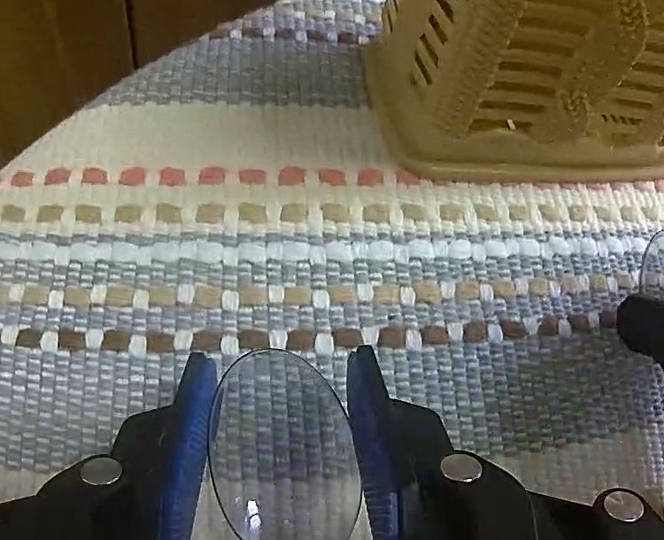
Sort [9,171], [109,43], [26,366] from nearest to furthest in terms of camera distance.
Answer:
[26,366], [9,171], [109,43]

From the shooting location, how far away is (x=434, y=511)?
0.073 m

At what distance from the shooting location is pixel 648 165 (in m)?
0.194

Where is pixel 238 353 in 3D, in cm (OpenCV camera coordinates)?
(-2.5, 2.3, 14.5)

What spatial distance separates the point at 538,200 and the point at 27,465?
18.3 cm

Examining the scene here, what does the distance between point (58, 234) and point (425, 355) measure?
0.378 ft

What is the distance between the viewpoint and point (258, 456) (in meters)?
0.131

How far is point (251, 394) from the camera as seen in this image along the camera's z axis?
13.9cm

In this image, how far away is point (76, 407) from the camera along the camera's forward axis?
0.429 feet

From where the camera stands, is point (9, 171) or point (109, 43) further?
point (109, 43)

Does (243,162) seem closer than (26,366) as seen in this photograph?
No

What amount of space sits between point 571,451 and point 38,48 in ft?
0.916

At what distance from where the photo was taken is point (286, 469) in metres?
0.131

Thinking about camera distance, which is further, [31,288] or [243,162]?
[243,162]

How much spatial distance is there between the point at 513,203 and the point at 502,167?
0.51 inches

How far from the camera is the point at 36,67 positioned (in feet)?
0.757

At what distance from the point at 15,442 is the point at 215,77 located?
0.140 metres

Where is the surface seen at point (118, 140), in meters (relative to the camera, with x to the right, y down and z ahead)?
(-0.071, -0.043, 0.168)

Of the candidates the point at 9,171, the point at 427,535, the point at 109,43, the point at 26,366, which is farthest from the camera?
the point at 109,43

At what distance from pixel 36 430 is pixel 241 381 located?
0.190ft

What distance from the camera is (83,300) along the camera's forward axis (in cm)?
14.3

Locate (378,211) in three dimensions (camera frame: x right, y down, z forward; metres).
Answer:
(0.015, -0.018, 0.171)

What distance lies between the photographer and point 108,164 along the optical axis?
0.537 ft
